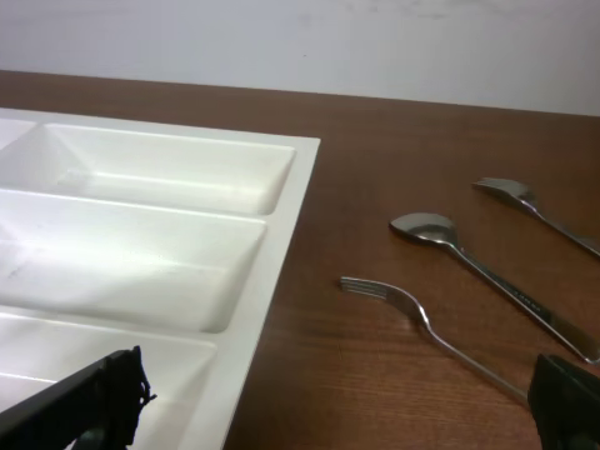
Say how far the tool tip is from the spoon near (x=425, y=226). Report lengths in millimeters. Spell it out.
Answer: Two hundred seventy-four millimetres.
How far away from the fingertips is the fork near (x=510, y=191), in millimeters? Spell it out.
Answer: Three hundred fifty-seven millimetres.
